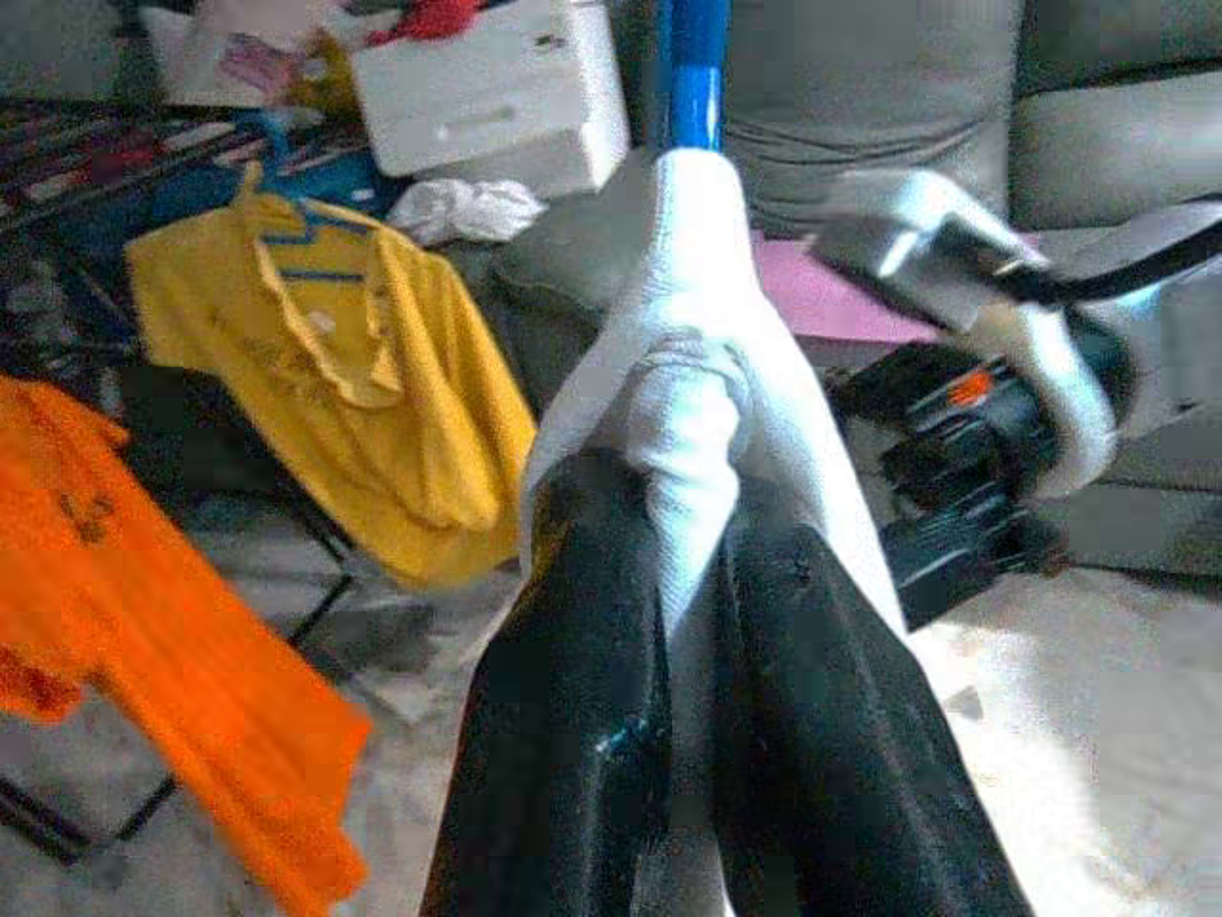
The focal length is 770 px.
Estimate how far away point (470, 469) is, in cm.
93.8
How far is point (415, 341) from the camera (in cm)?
87.6
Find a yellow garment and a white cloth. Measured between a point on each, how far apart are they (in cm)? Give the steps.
Yellow garment: at (375, 383), depth ~ 89.8 cm
White cloth: at (694, 383), depth ~ 8.3 cm
Difference across the image ~ 30.1 cm
Depth difference = 89.8 - 8.3 = 81.5 cm
Total distance = sqrt(difference across the image**2 + depth difference**2) = sqrt(30.1**2 + 81.5**2) = 86.9 cm
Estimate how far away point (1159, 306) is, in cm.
20.5
